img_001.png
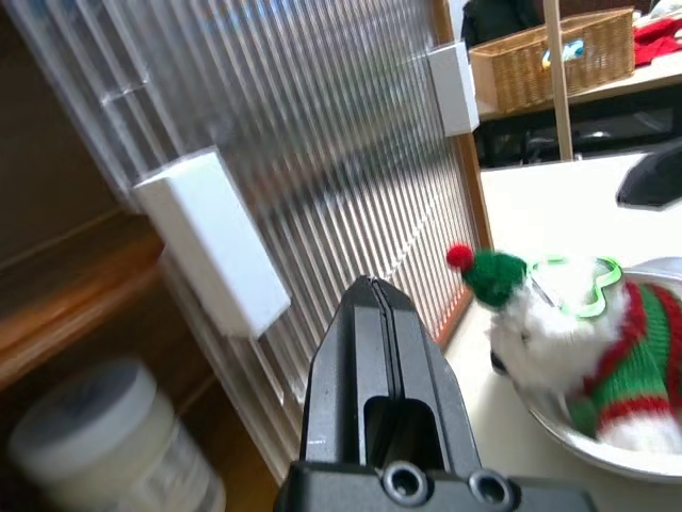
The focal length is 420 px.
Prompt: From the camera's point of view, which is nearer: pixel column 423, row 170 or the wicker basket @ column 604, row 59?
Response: Pixel column 423, row 170

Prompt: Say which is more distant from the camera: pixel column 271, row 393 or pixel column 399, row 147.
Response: Pixel column 399, row 147

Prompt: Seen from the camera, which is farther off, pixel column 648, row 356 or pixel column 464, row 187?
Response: Pixel column 464, row 187

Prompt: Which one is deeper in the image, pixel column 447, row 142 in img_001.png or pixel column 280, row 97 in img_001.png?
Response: Pixel column 447, row 142 in img_001.png

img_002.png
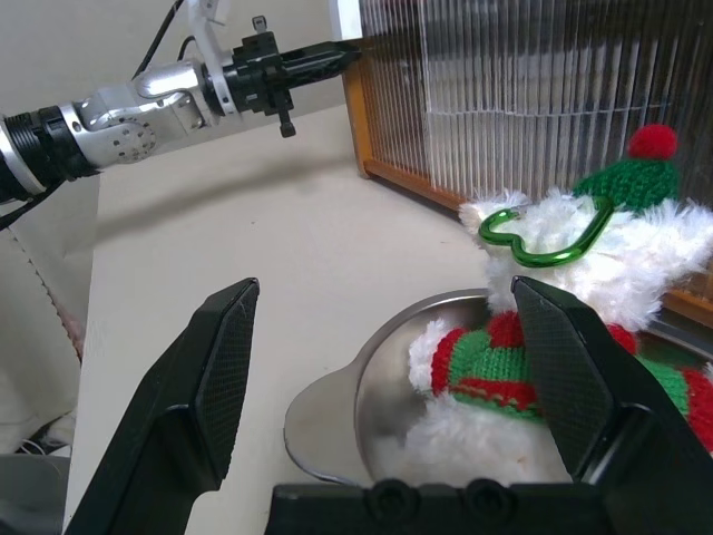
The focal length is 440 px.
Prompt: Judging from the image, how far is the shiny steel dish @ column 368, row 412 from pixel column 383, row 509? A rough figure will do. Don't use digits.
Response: Eleven centimetres

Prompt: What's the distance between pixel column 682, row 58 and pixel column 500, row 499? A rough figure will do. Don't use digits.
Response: Twenty centimetres

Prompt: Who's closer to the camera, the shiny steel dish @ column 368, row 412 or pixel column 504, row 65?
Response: The shiny steel dish @ column 368, row 412

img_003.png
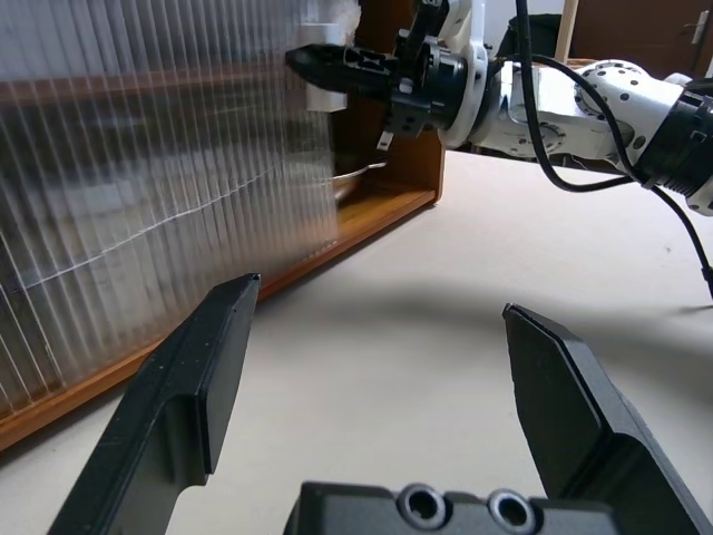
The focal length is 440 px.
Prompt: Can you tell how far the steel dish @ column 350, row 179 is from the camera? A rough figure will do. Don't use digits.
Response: Forty-nine centimetres

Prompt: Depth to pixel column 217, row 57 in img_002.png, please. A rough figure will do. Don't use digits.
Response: Thirty-five centimetres

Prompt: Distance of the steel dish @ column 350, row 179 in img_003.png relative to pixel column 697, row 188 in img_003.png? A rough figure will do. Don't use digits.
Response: Thirty-two centimetres

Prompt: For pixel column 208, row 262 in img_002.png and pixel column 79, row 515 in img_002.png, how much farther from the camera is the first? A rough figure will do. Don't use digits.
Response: Thirty-one centimetres

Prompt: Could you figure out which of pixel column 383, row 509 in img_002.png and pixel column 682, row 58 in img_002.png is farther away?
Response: Pixel column 682, row 58 in img_002.png

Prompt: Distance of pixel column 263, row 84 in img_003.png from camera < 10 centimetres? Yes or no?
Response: No

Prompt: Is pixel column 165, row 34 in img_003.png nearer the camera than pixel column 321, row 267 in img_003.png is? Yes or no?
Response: Yes

